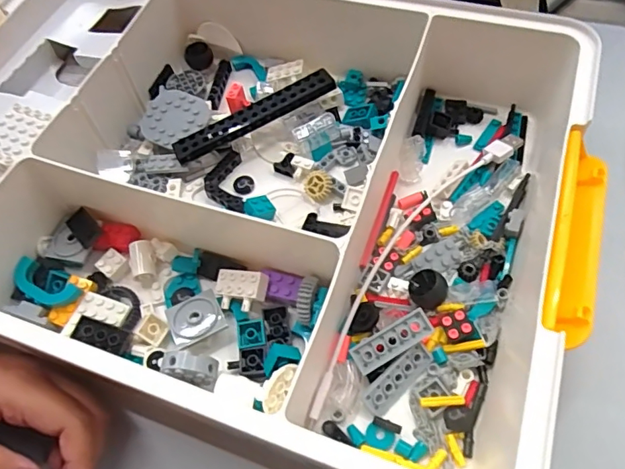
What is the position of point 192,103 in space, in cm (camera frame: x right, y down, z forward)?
(-9.2, -10.1, 38.2)

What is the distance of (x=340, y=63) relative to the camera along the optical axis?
39.7 cm

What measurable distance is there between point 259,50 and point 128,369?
11.40 inches

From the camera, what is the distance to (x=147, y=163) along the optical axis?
36.8 centimetres

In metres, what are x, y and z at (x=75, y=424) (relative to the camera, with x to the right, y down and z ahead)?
(-0.120, 0.097, 0.253)

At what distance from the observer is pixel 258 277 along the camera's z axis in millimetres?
298

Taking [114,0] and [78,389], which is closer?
[78,389]

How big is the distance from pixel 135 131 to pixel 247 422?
0.863 ft

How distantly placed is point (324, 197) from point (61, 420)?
205 mm

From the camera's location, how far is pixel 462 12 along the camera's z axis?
1.110ft

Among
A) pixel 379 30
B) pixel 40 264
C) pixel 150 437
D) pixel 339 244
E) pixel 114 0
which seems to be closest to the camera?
pixel 339 244

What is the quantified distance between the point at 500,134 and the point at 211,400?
272 mm

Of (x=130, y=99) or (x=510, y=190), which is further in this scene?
(x=130, y=99)

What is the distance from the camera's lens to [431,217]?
327 millimetres

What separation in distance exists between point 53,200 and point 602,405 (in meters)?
0.359

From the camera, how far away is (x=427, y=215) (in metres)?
0.326

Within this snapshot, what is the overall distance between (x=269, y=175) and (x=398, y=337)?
15.7cm

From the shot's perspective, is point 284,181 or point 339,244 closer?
point 339,244

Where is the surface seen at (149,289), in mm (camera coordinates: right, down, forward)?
(-107, 36, 327)

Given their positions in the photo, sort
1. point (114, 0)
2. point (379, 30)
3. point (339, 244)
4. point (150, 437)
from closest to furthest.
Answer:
point (339, 244), point (150, 437), point (379, 30), point (114, 0)

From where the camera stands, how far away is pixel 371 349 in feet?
0.914

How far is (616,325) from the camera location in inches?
11.85

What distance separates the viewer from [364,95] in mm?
397
